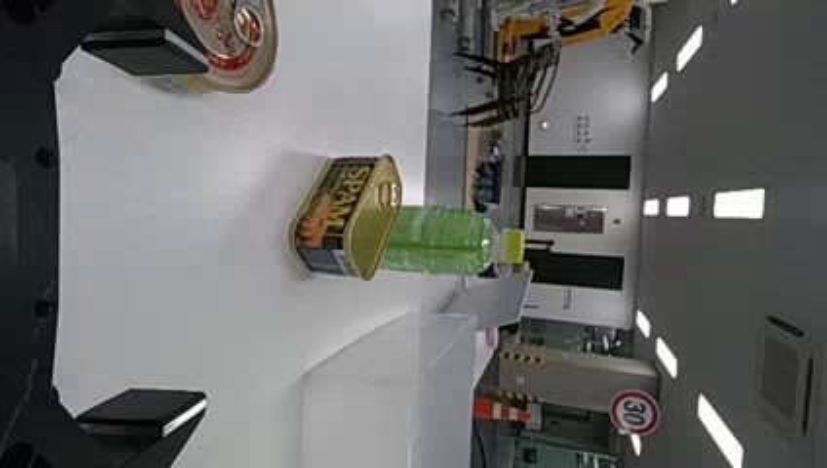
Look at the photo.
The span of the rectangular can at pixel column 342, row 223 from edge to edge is 3 in.
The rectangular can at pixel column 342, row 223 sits 12 in from the camera.
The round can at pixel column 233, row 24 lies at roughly 8 in from the camera.
